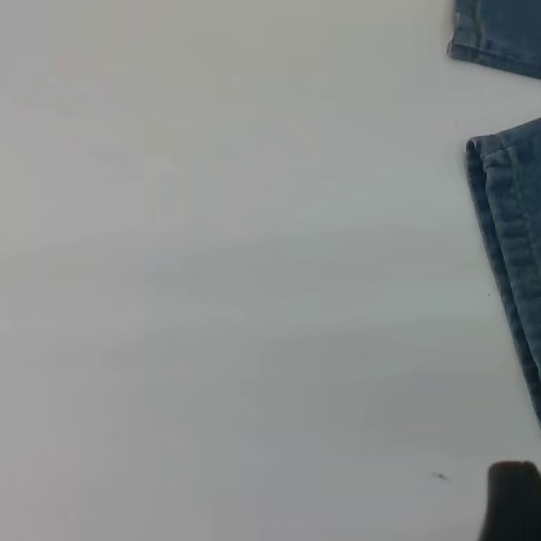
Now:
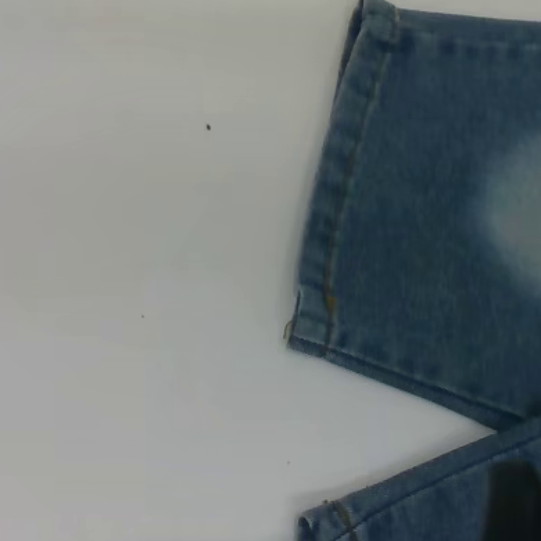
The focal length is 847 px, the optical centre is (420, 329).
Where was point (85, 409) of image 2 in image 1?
[332, 100]
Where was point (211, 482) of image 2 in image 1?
[412, 132]
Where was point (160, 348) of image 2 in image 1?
[372, 65]
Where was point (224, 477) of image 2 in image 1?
[419, 129]
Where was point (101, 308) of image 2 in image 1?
[335, 48]
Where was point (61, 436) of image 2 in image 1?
[321, 114]
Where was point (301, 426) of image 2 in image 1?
[464, 98]
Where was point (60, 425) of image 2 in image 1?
[319, 109]
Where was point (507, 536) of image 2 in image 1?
on the gripper
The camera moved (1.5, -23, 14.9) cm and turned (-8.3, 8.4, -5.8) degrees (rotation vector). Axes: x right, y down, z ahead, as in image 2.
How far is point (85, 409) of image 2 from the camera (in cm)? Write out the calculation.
Same point in image 1: (332, 100)
Lens distortion: small
With the camera's turn undone = (332, 100) rotated by (8.3, -8.4, 5.8) degrees = (228, -61)
Disparity in y = -61 − 409 = -470 px
Pixels from centre = -61 − 329 = -390 px
Depth = (focal length × move down − pixels from centre × move ahead) / disparity = (847 × (-23) − (-390) × 14.9) / (-470) = (-19481 − (-5811)) / (-470) = -13670 / (-470) = 29.1 cm
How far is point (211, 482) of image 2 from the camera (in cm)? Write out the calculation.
Same point in image 1: (412, 132)
Lens distortion: small
With the camera's turn undone = (412, 132) rotated by (8.3, -8.4, 5.8) degrees = (311, -12)
Disparity in y = -12 − 482 = -494 px
Pixels from centre = -12 − 329 = -341 px
Depth = (focal length × move down − pixels from centre × move ahead) / disparity = (847 × (-23) − (-341) × 14.9) / (-494) = (-19481 − (-5080.9)) / (-494) = -14400.1 / (-494) = 29.2 cm
